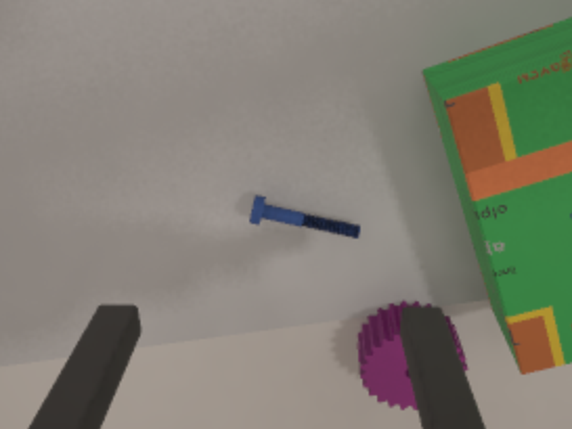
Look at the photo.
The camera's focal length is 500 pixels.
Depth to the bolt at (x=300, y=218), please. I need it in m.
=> 0.197 metres.
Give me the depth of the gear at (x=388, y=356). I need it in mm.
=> 216 millimetres.
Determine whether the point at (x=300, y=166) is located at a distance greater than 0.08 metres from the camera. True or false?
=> True.
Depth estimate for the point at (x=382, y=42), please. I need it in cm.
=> 16.7 centimetres.
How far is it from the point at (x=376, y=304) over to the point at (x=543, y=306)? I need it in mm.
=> 73 millimetres.
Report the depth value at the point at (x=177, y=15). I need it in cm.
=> 16.7 centimetres.
